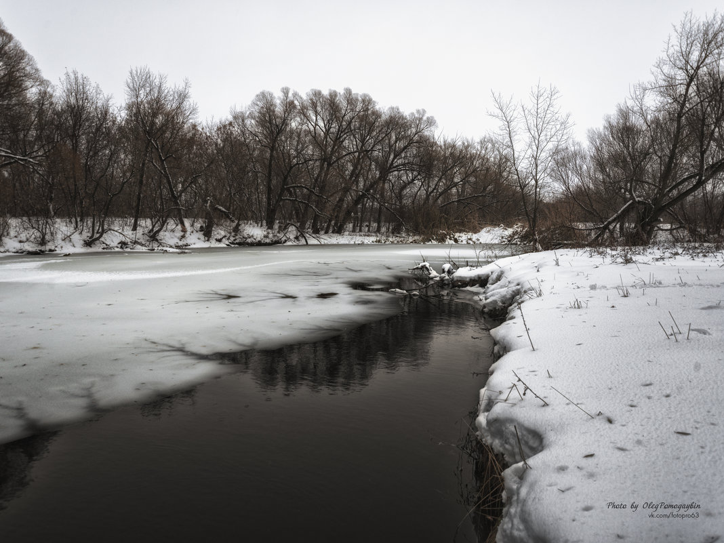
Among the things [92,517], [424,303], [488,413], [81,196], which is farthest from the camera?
[81,196]

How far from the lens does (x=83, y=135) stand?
20.4m

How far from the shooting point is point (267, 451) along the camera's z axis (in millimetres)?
3241

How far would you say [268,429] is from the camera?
356 centimetres

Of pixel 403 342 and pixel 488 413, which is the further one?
pixel 403 342

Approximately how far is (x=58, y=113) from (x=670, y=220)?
27.6m

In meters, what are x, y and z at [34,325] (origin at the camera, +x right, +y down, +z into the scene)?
(-4.60, 0.76, 5.76)

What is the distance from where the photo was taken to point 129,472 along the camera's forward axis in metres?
2.90

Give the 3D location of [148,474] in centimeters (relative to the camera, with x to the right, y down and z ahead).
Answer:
(-150, 142, 289)

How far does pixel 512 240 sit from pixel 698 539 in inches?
696

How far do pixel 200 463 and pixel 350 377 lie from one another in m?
2.08

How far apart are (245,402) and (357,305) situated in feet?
15.3

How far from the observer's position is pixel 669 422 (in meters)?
2.32

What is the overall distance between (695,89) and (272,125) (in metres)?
22.7

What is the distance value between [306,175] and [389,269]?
21431 mm

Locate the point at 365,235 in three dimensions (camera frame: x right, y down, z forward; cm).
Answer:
(26, -276, 3192)

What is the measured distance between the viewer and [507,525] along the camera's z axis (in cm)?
216

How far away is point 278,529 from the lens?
2.48 meters

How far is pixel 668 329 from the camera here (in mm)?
3623

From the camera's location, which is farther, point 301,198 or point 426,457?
point 301,198

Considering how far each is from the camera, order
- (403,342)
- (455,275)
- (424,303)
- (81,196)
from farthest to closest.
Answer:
(81,196)
(455,275)
(424,303)
(403,342)

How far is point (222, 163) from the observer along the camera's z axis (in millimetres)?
26427

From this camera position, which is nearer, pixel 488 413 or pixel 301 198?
pixel 488 413
